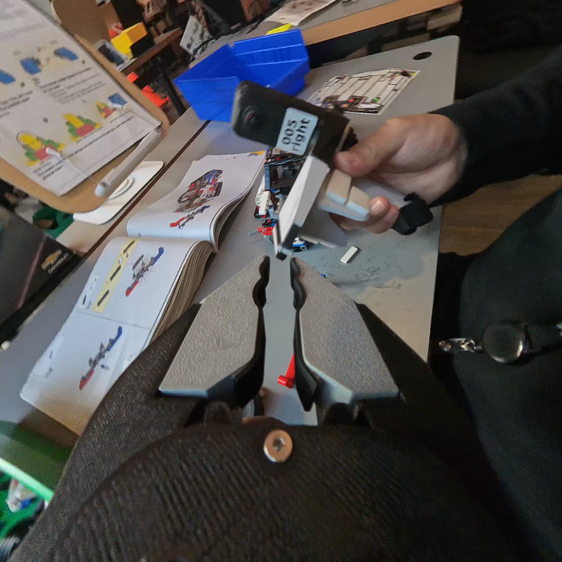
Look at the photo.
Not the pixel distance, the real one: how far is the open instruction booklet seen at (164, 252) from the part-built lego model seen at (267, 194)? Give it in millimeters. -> 166 millimeters
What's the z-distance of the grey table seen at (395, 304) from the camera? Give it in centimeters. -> 23.8 centimeters
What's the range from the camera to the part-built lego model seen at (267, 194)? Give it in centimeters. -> 32.6 centimeters
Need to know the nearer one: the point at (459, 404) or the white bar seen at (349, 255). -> the point at (459, 404)
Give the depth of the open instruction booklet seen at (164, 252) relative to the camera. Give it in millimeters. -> 331 millimeters
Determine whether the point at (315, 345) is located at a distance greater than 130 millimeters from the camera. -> nope
